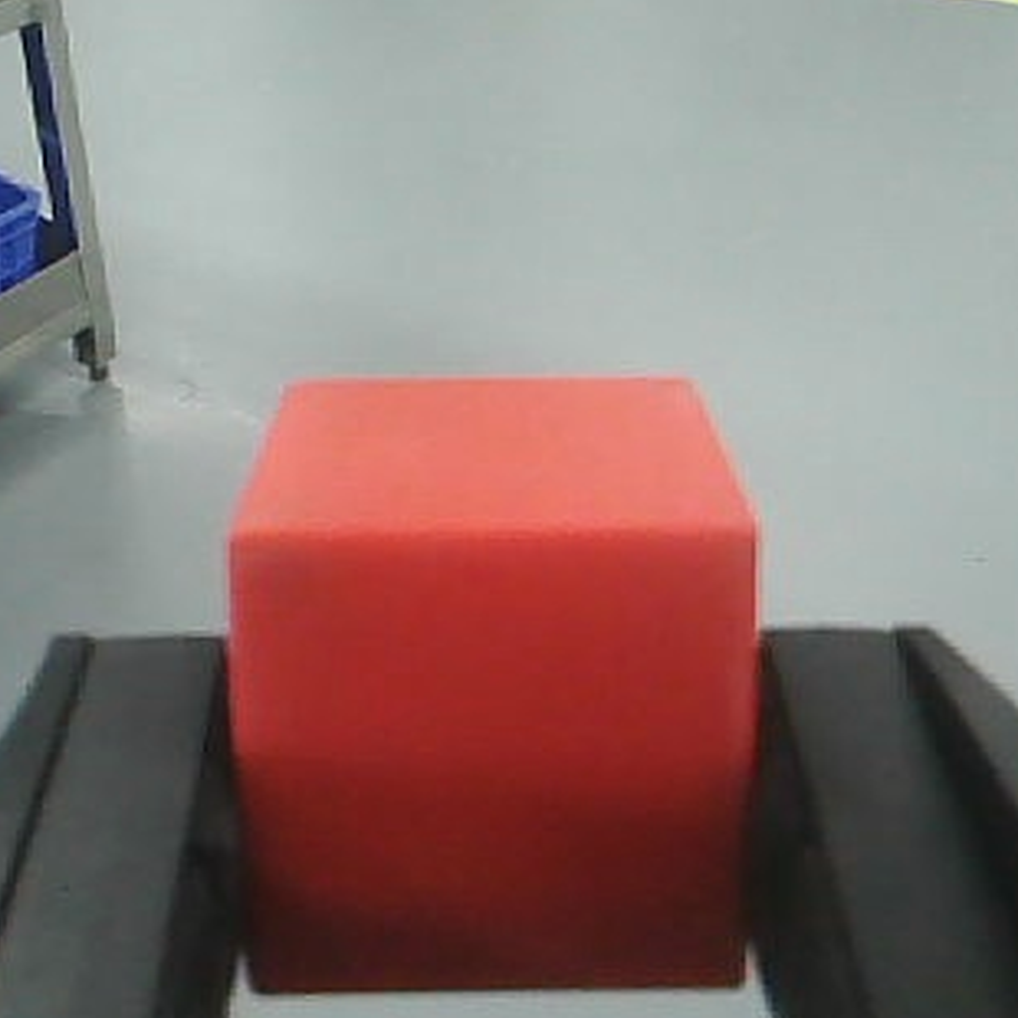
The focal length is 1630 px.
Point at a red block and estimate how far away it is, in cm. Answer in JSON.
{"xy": [494, 651], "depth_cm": 14.0}
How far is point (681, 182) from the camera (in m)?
2.433
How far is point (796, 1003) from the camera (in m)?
0.098
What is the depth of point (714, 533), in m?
0.105
